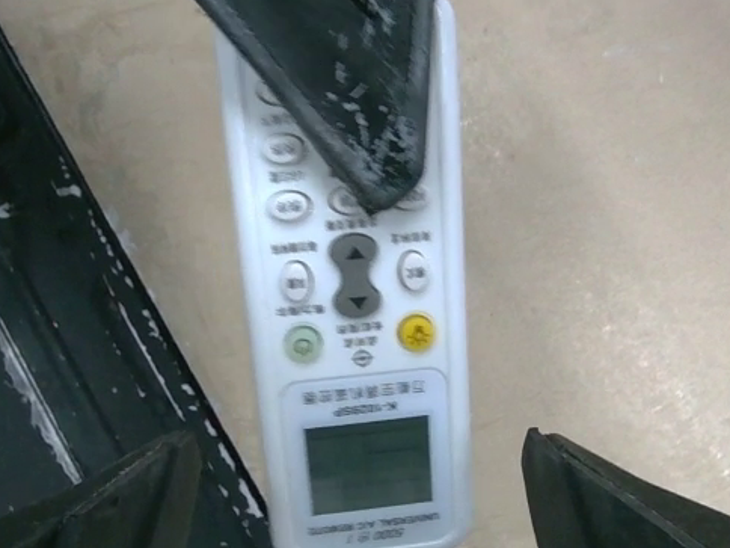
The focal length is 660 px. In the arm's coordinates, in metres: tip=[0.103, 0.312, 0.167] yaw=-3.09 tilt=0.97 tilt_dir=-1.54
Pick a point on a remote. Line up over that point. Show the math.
Remote: at (350, 275)
Going straight down, the gripper lands at: (361, 434)
Gap right in the image ≈ -0.002 m
Gap up in the image ≈ 0.033 m
Image right, in the arm's axes = (cos(yaw), sin(yaw)) = (cos(-3.09), sin(-3.09)) = (-0.999, -0.052)
Image up, in the arm's axes = (-sin(yaw), cos(yaw)) = (0.052, -0.999)
Move = gap right × image right + gap up × image up = -0.002 × (-0.999, -0.052) + 0.033 × (0.052, -0.999) = (0.004, -0.033) m
Target = tip + move = (0.103, 0.312) + (0.004, -0.033) = (0.107, 0.279) m
Length of the move = √(0.004² + (-0.033)²) = 0.033 m
Lined up to begin with (within 0.02 m)? 0.033 ≥ 0.02, so no
